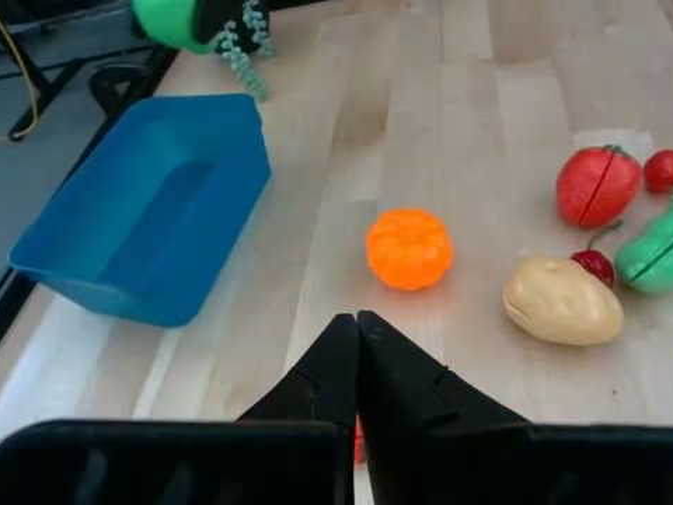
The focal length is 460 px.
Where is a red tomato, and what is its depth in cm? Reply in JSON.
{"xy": [669, 169], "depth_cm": 27.1}
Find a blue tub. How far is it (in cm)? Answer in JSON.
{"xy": [128, 243], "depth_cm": 38.7}
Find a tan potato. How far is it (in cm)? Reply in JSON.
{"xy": [560, 303], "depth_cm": 22.3}
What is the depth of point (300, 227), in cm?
34.6
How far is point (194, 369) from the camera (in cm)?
29.3
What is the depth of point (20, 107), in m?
2.75
